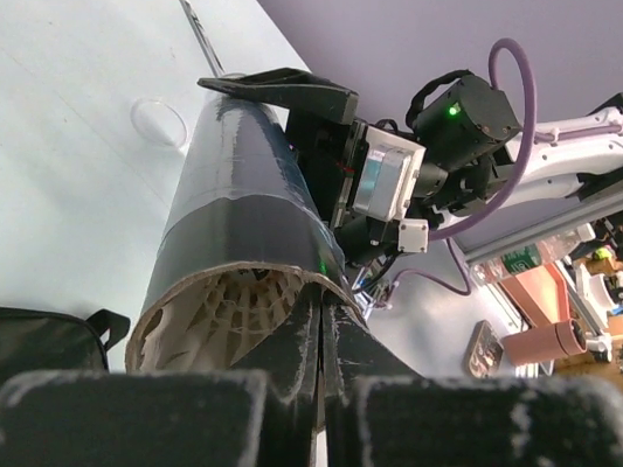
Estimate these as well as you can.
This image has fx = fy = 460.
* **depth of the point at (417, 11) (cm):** 73.1
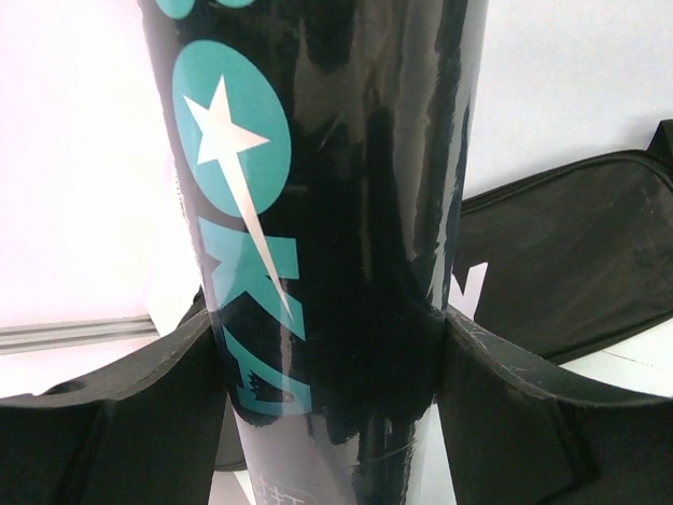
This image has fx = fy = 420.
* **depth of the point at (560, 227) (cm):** 24.8
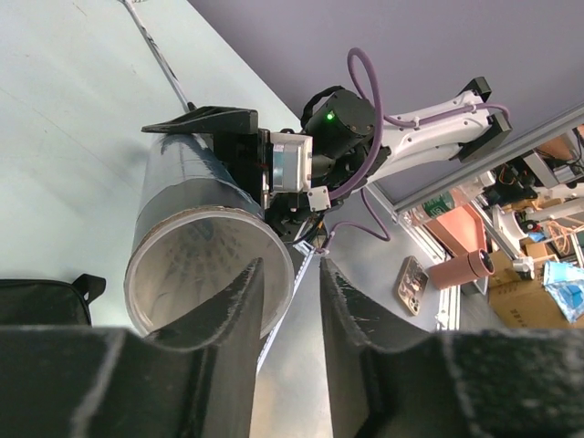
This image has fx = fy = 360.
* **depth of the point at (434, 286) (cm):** 88.5
